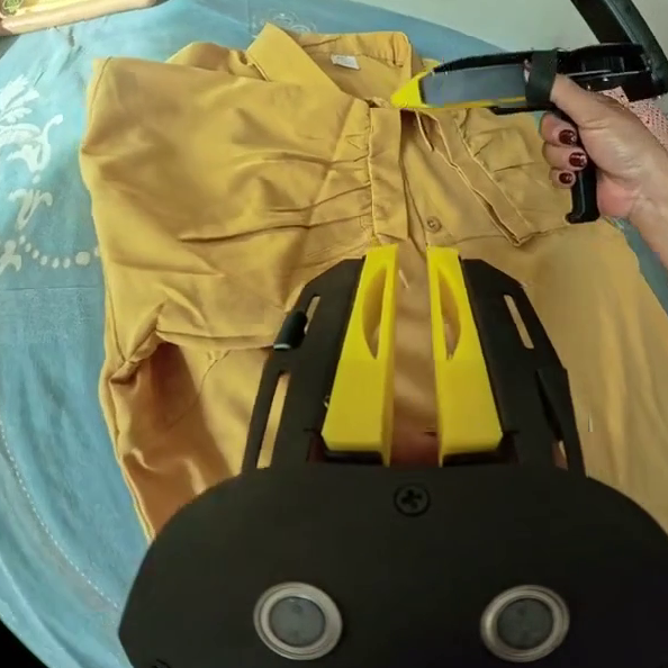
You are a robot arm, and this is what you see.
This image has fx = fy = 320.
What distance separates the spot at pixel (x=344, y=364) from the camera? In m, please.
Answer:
0.083 metres, roughly.
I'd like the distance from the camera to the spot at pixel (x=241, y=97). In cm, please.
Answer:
The spot at pixel (x=241, y=97) sits about 23.8 centimetres away.
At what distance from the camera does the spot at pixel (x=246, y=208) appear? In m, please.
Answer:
0.222 metres from the camera.
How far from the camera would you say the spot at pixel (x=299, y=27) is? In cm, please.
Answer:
Approximately 31.9 centimetres.
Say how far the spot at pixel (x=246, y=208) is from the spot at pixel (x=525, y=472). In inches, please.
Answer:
Straight line: 9.1 inches.
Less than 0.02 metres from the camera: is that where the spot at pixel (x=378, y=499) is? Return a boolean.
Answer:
False
